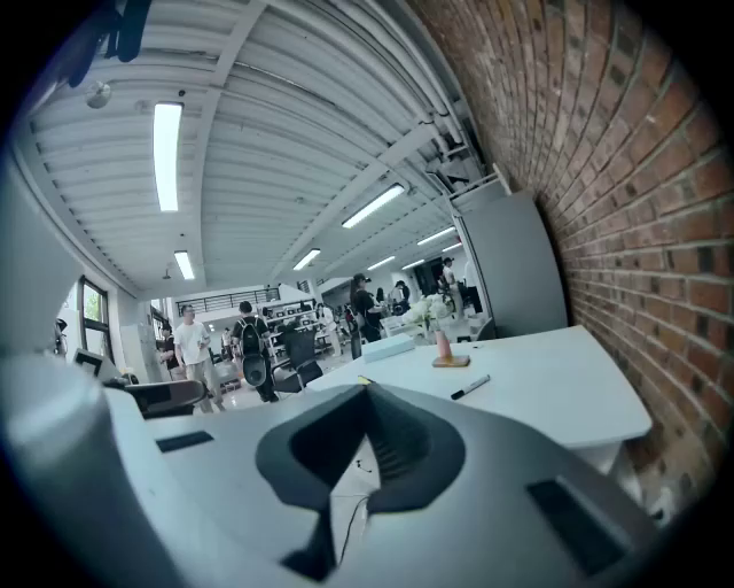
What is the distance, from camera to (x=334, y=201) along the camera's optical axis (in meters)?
2.626

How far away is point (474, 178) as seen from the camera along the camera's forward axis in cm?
219.7

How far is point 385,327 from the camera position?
2353 mm

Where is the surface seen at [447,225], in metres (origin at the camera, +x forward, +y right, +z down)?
(4.507, 2.261, -2.073)

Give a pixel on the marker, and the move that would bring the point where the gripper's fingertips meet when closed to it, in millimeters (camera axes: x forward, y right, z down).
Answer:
[470, 388], offset (337, 313, 219)

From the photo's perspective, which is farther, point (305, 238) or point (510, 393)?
point (305, 238)

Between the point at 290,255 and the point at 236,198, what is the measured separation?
7.024 feet

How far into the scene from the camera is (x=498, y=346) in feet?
2.162

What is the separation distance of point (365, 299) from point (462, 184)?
2.158 metres

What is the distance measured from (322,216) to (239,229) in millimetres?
1496

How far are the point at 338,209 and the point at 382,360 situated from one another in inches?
103.96

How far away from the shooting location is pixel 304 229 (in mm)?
3296

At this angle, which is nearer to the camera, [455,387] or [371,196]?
[455,387]

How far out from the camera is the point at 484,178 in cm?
132.4

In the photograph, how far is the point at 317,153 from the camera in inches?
66.20

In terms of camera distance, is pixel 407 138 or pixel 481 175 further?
pixel 481 175

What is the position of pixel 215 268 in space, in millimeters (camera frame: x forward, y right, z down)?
(3221, -3558, -695)

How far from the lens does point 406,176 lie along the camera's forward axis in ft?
8.276
